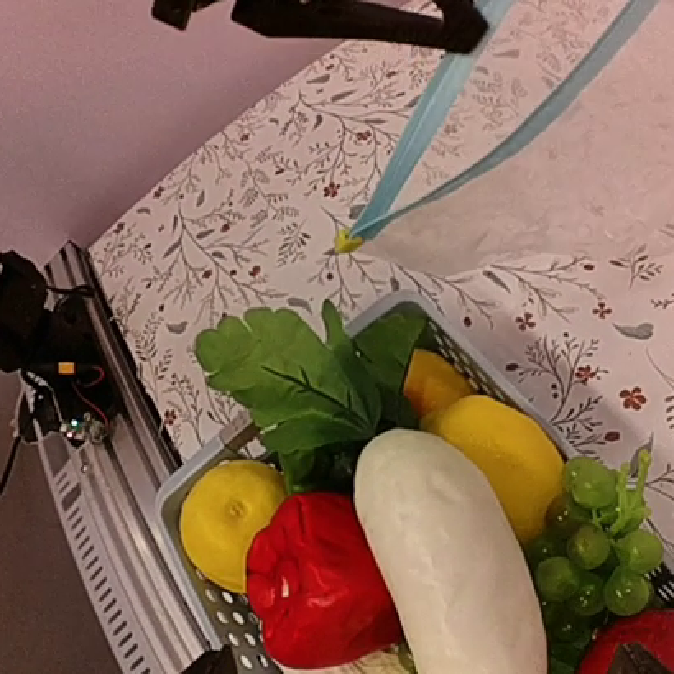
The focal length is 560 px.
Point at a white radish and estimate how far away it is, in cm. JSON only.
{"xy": [441, 541], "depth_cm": 18.6}
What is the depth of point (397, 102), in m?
0.531
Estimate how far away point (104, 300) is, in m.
0.543
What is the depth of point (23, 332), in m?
0.401
